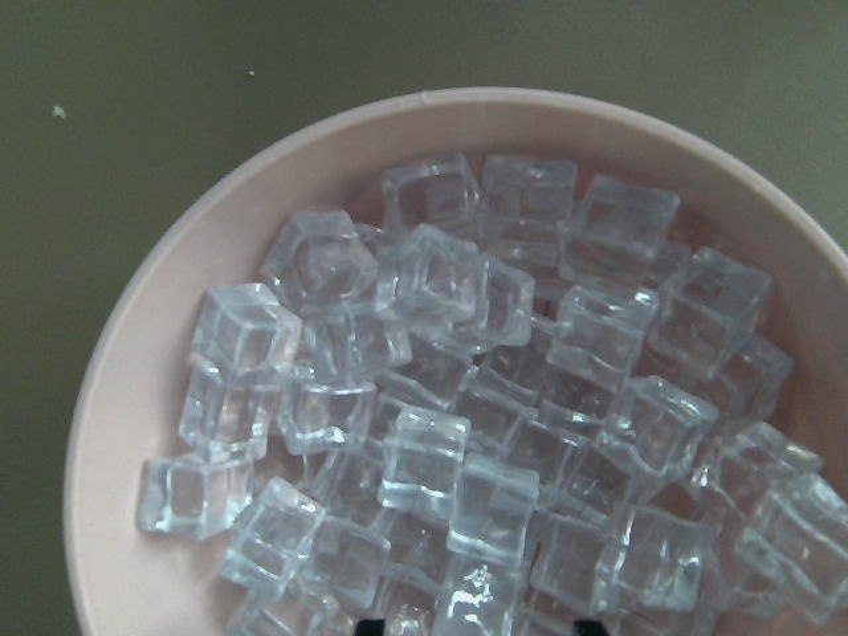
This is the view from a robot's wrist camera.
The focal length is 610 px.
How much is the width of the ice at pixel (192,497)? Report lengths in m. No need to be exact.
0.02 m.

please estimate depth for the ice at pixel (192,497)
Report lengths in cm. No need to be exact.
17 cm.

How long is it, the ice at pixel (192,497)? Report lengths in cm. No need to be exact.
3 cm.

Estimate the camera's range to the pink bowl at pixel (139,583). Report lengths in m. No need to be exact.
0.17 m.

